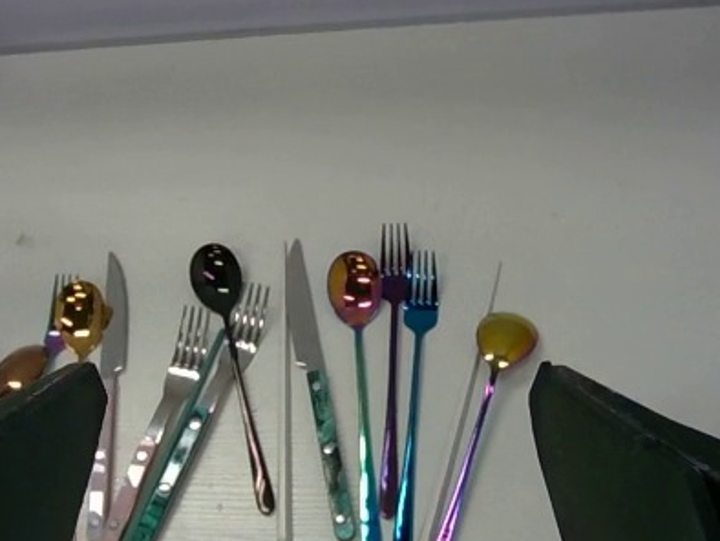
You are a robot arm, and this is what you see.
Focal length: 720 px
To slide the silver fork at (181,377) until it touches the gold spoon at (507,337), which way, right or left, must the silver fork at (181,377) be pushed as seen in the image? right
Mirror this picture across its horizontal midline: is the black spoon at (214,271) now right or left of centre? left
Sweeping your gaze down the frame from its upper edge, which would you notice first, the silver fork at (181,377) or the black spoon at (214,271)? the black spoon
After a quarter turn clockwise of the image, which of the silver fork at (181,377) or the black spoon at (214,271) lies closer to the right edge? the black spoon
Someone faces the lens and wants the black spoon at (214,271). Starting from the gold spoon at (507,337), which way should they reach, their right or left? right
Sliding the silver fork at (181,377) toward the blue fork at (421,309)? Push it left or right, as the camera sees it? right
